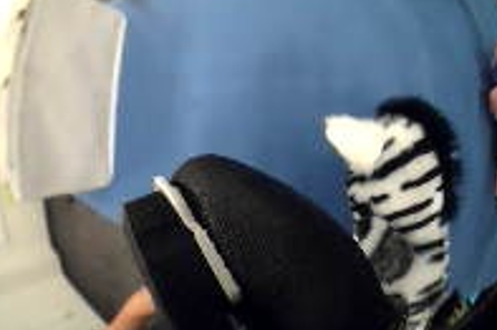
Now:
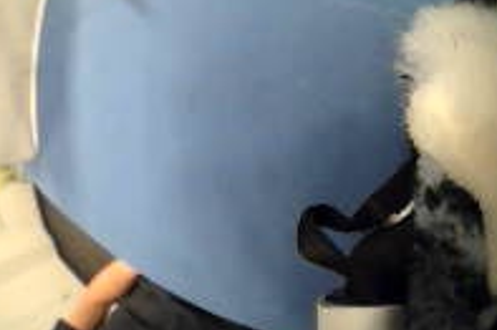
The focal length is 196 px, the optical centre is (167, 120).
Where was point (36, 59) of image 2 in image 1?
[113, 96]
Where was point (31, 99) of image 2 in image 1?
[109, 132]
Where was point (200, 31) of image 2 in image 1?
[291, 108]
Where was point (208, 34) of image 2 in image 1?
[296, 110]
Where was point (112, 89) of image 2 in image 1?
[218, 136]
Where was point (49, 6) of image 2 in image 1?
[127, 50]
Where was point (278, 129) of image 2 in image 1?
[333, 166]
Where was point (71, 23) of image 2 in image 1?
[165, 75]
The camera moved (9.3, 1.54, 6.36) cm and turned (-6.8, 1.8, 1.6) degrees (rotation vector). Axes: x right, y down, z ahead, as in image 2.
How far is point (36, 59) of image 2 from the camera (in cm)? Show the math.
Same point in image 1: (113, 96)
Lens distortion: too large to triangulate
Estimated depth ≈ 25.0 cm
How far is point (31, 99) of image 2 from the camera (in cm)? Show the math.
Same point in image 1: (109, 132)
Lens distortion: too large to triangulate
Estimated depth ≈ 24.8 cm
